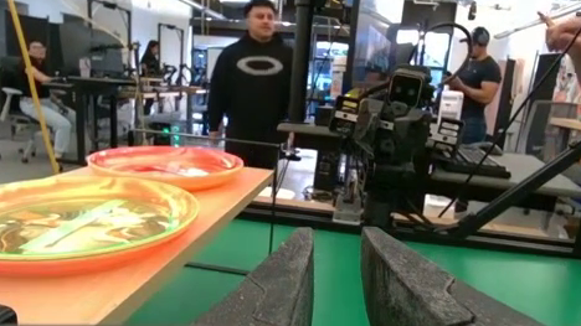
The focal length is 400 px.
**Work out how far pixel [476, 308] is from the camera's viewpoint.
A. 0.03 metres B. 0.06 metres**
B

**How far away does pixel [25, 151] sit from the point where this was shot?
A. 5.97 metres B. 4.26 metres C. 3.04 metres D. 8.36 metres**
B

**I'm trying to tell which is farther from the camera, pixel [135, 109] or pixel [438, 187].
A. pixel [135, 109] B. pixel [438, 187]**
A

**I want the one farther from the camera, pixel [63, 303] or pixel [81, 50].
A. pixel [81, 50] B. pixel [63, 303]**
A

